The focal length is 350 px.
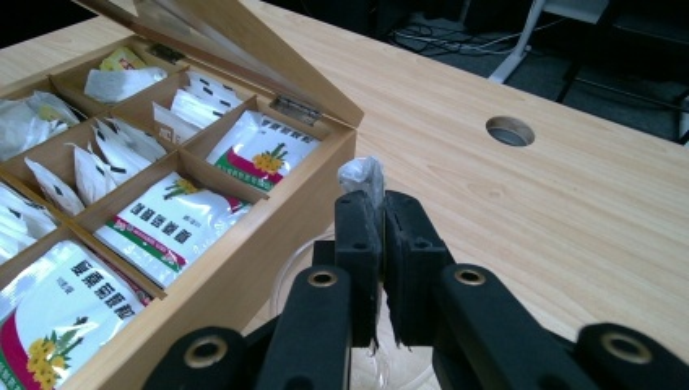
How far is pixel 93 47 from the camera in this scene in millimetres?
429

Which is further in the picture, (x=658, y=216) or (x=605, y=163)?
(x=605, y=163)

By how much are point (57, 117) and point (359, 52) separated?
0.331 metres

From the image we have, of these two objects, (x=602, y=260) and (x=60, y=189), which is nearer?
(x=60, y=189)

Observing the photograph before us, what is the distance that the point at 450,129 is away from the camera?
36.3 centimetres

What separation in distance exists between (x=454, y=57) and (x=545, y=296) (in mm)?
1832

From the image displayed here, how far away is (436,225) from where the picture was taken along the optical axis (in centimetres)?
28.2

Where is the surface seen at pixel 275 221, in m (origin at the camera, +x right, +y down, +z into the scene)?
(-0.037, 0.015, 0.193)

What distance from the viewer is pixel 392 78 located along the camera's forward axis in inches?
16.47

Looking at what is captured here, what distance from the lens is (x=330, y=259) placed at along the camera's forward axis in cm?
8.9

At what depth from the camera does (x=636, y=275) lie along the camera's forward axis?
0.261 m

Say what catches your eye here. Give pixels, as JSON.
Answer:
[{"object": "small white tea bag", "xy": [363, 174]}]

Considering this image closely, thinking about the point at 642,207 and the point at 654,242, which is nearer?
the point at 654,242

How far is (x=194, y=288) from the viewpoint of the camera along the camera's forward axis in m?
0.158

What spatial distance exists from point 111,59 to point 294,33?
0.836 ft

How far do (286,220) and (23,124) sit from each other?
0.609 ft

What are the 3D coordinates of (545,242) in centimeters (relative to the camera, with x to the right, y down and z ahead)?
(15.8, 3.8, 27.6)

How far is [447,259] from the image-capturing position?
0.251 ft
